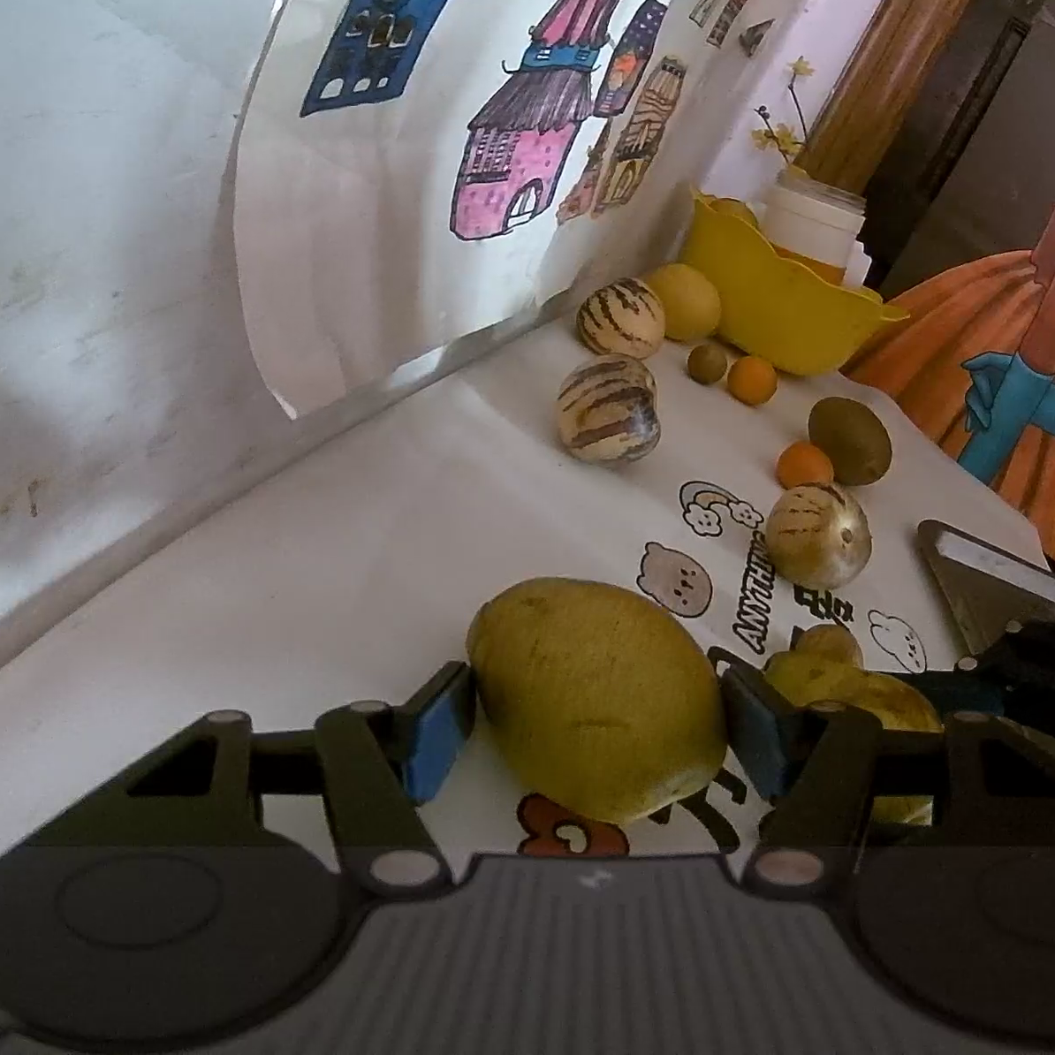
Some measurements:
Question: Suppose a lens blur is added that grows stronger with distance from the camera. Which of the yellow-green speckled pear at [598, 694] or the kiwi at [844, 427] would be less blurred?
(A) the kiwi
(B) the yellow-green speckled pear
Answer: (B) the yellow-green speckled pear

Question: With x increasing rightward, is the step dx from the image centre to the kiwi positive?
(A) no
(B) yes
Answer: (B) yes

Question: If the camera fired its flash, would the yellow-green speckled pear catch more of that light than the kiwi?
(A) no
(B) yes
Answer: (B) yes

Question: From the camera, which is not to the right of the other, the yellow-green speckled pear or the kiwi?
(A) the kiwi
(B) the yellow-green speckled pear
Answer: (B) the yellow-green speckled pear

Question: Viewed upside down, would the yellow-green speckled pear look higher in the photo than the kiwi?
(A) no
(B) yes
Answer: (B) yes

